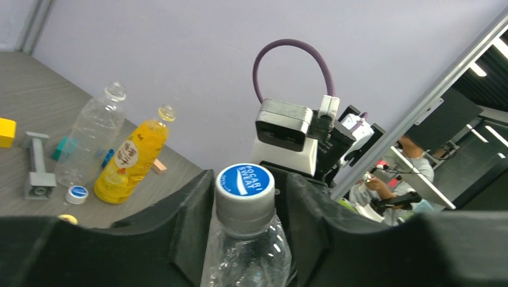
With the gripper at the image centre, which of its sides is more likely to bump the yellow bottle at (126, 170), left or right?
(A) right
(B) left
B

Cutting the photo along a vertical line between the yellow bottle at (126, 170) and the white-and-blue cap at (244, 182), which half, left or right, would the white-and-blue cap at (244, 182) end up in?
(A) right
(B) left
A

